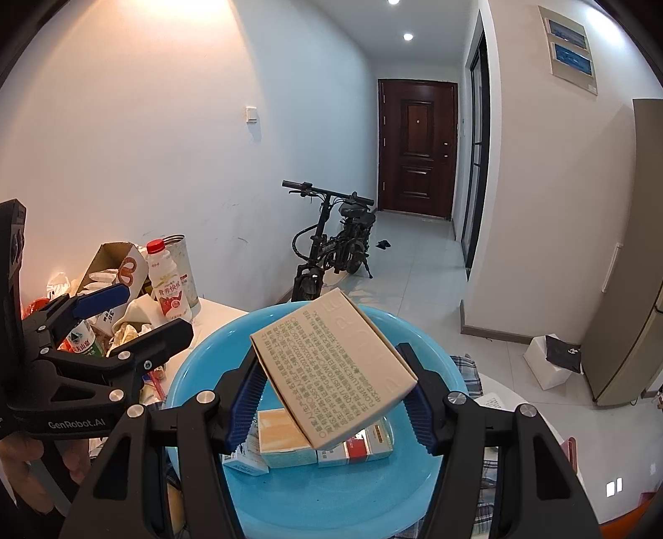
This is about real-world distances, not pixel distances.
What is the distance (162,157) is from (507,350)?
2.038 m

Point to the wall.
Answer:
(122, 103)

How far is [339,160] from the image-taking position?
2282 mm

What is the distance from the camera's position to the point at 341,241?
1.717m

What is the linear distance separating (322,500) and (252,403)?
233mm

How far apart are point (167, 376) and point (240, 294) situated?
1026 mm

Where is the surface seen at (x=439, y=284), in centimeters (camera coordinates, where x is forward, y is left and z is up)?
(202.4, -91.2, -11.7)

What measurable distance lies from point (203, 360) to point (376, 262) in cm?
220.0

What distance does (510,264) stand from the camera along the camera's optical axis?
1153 mm

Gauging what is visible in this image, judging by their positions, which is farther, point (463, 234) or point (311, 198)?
point (463, 234)

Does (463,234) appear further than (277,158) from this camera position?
Yes

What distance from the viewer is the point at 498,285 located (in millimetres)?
1236

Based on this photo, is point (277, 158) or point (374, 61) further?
point (374, 61)

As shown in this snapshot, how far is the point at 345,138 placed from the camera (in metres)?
2.334

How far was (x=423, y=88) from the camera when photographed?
2.818 m

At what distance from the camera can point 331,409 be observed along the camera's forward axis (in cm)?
7.2

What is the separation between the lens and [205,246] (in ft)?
3.481

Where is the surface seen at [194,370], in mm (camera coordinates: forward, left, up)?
(237, 152, -110)
